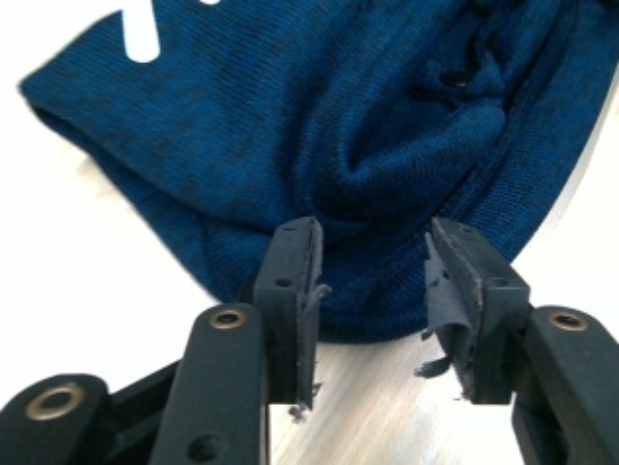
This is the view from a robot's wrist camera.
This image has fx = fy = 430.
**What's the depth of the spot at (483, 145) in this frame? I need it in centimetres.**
14.9 centimeters.

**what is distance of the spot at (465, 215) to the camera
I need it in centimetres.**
14.9 centimeters.

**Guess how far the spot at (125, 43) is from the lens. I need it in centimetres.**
15.8 centimeters.

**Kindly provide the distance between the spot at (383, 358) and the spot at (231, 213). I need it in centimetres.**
6.9 centimeters.

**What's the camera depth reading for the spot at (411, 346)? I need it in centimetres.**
14.0 centimeters.

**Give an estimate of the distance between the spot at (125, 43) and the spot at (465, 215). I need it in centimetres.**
13.8 centimeters.

